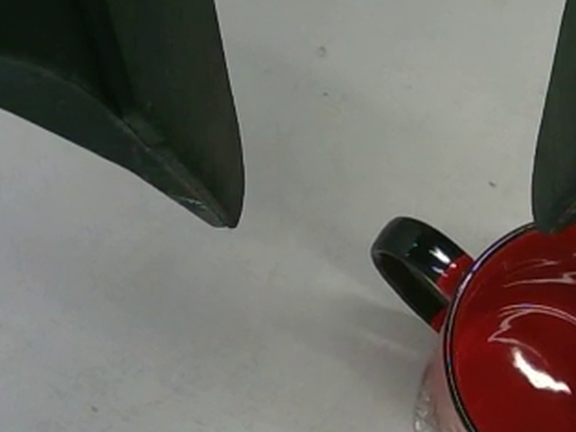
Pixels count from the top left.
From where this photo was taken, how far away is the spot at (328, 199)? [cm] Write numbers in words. Thirty-two centimetres
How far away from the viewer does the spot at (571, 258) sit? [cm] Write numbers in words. Twenty-four centimetres
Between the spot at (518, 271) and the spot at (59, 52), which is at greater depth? The spot at (518, 271)
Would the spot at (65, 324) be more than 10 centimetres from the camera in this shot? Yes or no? Yes
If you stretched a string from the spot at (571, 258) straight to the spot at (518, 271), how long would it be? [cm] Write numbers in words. Two centimetres
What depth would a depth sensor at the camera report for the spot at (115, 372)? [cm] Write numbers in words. Thirty-one centimetres
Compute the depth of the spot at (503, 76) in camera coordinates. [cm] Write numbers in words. Thirty-four centimetres
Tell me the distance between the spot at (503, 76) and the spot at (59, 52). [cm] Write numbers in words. Thirty centimetres
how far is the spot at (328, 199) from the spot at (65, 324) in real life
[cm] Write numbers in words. Twelve centimetres
